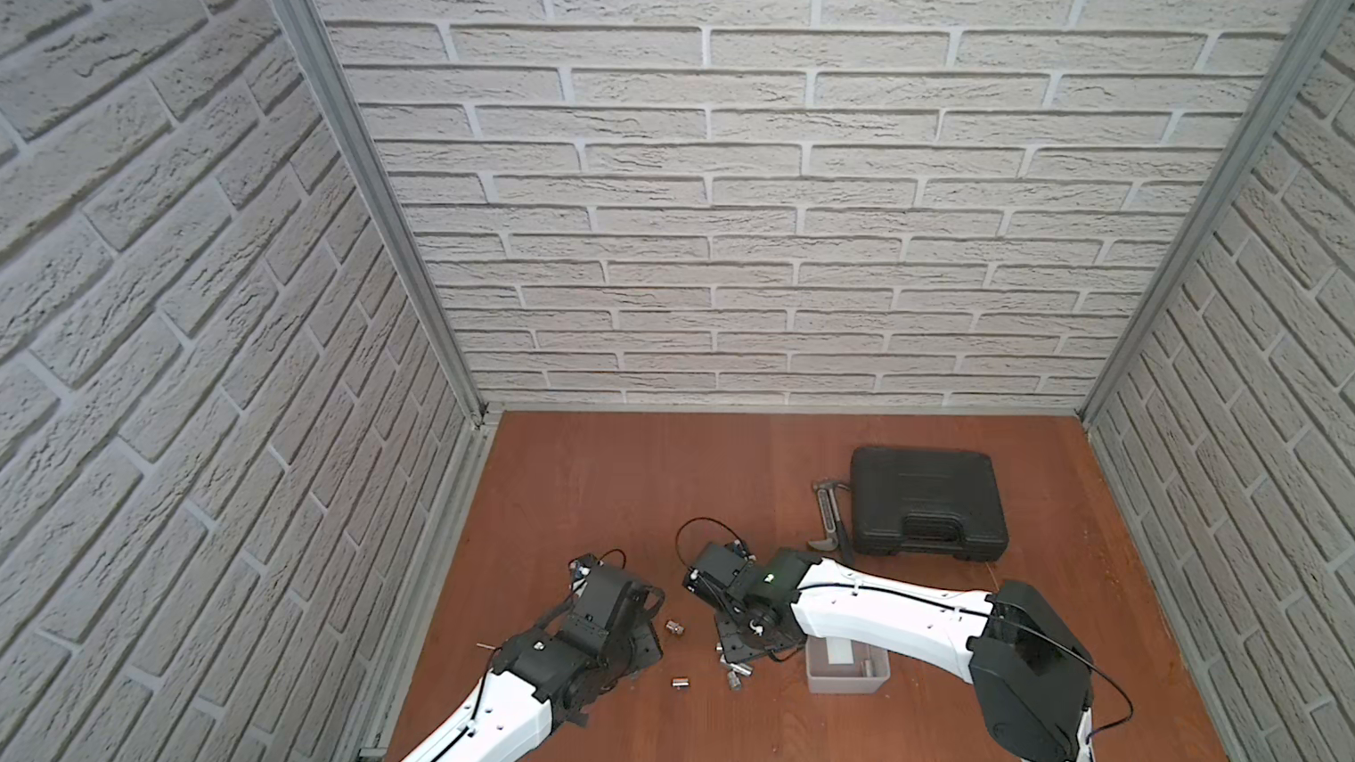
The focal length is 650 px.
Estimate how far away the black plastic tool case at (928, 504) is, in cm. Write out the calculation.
Opposite edges: (851, 498), (1004, 509)
Physical size ≈ 24.1 cm
Apparent size = sqrt((1004 - 851)^2 + (509 - 498)^2) = 153 px
Depth = focal length * physical size / apparent size = 650 * 24.1 / 153 = 102.4 cm
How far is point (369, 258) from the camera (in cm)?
93.5
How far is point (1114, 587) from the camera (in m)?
0.998
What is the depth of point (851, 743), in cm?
84.9
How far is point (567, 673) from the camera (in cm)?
56.3
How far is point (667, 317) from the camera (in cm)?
110.5
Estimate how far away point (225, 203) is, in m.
0.663
